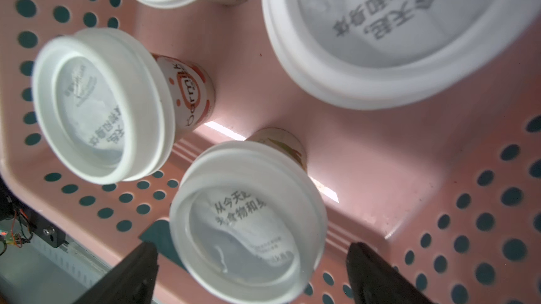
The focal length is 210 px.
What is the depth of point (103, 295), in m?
0.065
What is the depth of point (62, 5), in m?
0.112
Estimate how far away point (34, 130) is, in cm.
12.8
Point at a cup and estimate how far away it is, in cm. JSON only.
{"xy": [234, 212], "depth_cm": 8.6}
